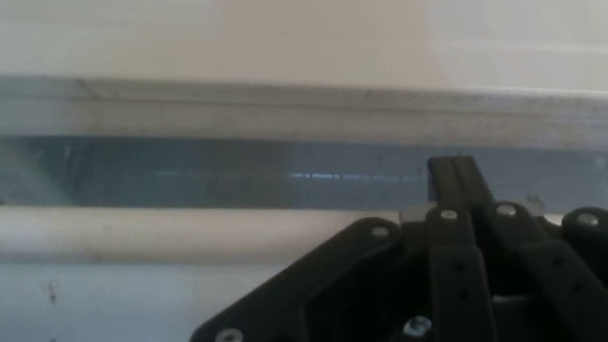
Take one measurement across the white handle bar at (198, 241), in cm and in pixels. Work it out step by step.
True size ≈ 1.7 cm
Endpoints: (198, 263), (199, 210)
Size in pixels = √((199 − 198)² + (263 − 210)²) = 53 px
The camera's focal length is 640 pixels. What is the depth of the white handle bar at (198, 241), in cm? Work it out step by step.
Depth = focal length × true size ÷ size in pixels = 640 × 1.7 ÷ 53 = 20.5 cm
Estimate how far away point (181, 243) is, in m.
0.209
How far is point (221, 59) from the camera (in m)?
0.223
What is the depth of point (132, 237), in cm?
20.7
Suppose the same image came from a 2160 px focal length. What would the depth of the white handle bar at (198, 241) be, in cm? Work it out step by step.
Depth = focal length × true size ÷ size in pixels = 2160 × 1.7 ÷ 53 = 69.3 cm
